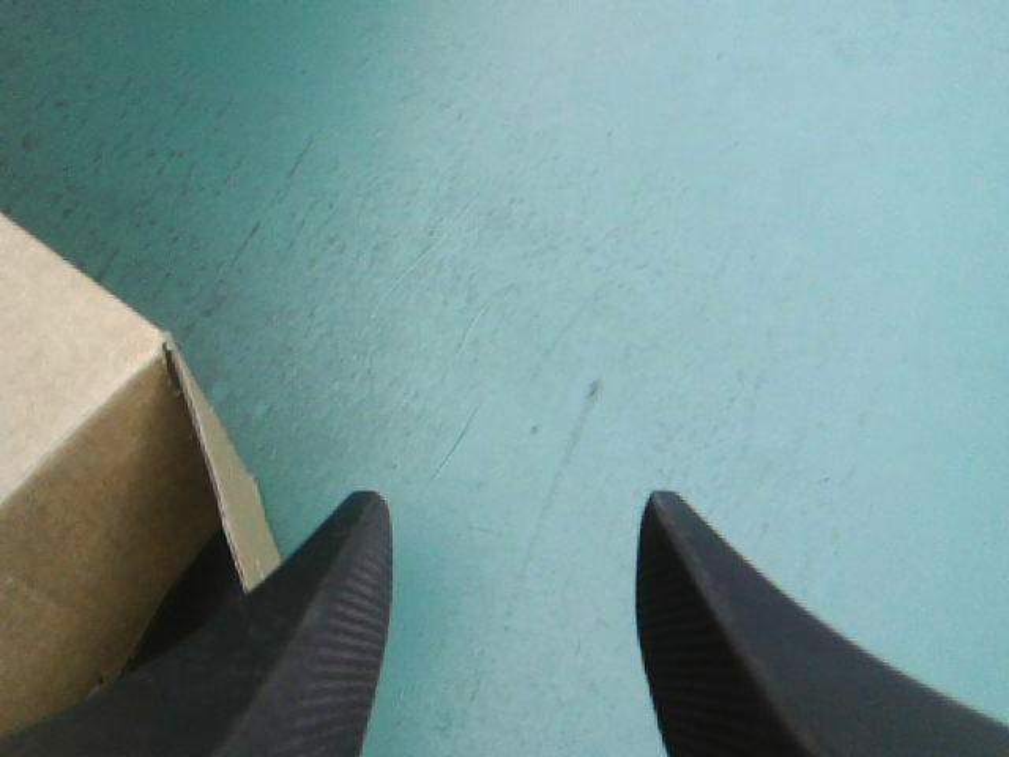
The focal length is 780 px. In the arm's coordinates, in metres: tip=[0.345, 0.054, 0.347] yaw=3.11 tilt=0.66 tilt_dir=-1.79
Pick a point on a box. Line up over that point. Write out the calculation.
Box: at (123, 473)
Going straight down, the gripper lands at: (419, 559)
Gap right in the picture: about -0.087 m
Gap up in the picture: about 0.018 m
Picture right, in the arm's axes = (cos(yaw), sin(yaw)) = (cos(3.11), sin(3.11)) = (-1.000, 0.032)
Picture up, in the arm's axes = (-sin(yaw), cos(yaw)) = (-0.032, -1.000)
Move = gap right * picture right + gap up * picture up = -0.087 * (-1.000, 0.032) + 0.018 * (-0.032, -1.000) = (0.086, -0.021) m
Target = tip + move = (0.345, 0.054) + (0.086, -0.021) = (0.431, 0.033) m
Length of the move = sqrt(0.086^2 + (-0.021)^2) = 0.089 m
Already lined up (within 0.02 m)? 0.089 >= 0.02, so no
